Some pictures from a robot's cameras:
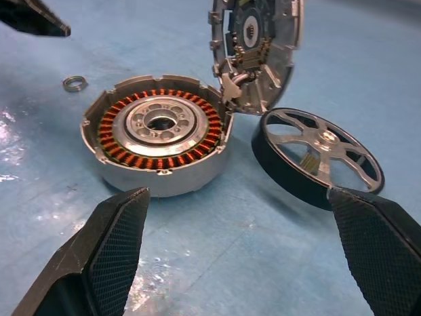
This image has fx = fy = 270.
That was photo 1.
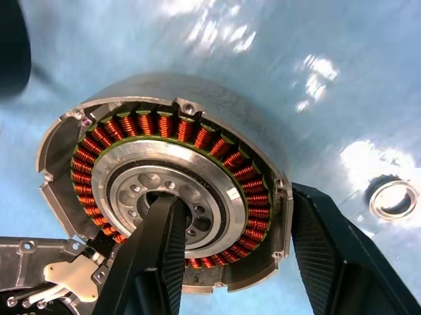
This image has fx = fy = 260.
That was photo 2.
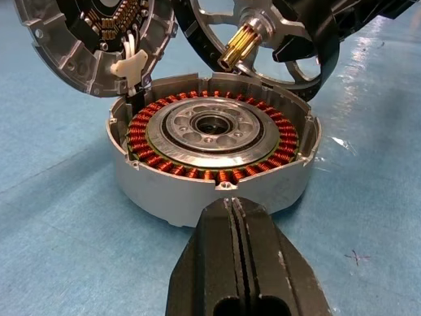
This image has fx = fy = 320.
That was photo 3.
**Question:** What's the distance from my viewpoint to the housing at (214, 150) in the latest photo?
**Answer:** The depth is 0.135 metres.

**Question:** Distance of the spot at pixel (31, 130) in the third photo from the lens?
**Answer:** Roughly 0.190 metres from the viewpoint.

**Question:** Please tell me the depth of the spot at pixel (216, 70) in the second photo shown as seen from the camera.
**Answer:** Around 0.105 metres.

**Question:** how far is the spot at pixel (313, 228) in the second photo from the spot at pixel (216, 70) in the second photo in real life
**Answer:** Best guess: 0.069 metres.

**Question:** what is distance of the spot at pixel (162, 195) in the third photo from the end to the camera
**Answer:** 0.158 metres or so.

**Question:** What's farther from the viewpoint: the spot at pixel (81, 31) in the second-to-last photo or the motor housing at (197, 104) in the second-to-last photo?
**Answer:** the spot at pixel (81, 31) in the second-to-last photo

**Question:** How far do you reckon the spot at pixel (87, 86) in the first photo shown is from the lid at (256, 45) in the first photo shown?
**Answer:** roughly 0.171 metres

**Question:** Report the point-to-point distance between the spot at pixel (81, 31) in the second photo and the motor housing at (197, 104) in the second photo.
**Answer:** ~0.072 metres

